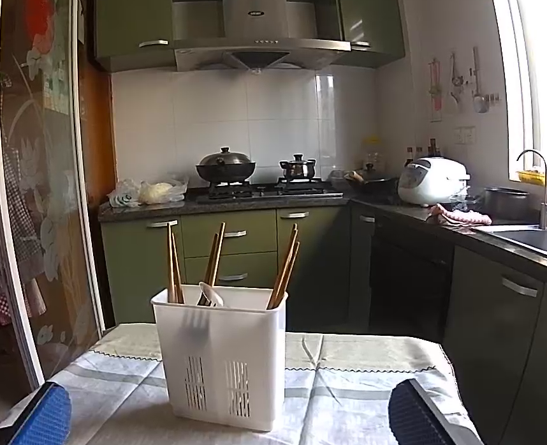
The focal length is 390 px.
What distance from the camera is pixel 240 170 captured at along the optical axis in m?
2.06

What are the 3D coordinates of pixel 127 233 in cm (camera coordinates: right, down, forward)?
(-70.4, 4.2, 182.0)

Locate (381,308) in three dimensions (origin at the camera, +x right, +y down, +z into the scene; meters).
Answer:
(0.493, 0.370, 1.699)

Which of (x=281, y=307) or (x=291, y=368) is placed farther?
(x=291, y=368)

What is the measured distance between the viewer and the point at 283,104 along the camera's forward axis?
2435 mm

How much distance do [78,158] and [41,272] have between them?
0.67m

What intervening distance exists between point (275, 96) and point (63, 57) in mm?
1354

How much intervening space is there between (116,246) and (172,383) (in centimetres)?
153.8

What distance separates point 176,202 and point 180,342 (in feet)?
5.56

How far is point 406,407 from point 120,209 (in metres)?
2.02

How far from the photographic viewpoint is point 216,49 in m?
1.89

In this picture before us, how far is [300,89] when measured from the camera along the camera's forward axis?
2.44 m

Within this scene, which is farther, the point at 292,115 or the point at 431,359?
the point at 292,115

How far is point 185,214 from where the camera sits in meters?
1.87

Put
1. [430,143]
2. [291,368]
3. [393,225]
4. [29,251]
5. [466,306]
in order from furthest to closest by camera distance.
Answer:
[430,143], [393,225], [466,306], [29,251], [291,368]

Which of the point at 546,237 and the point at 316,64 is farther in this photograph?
the point at 316,64

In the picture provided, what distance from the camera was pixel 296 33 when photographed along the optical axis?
2.36m

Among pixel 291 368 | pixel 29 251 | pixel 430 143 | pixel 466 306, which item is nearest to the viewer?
pixel 291 368

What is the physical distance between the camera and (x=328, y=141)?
2.53m

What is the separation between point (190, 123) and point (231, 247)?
2.900 feet

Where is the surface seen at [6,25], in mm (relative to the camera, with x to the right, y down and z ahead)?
(-729, -608, 837)

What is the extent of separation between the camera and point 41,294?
105.5 centimetres

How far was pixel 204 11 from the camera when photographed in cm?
219.0
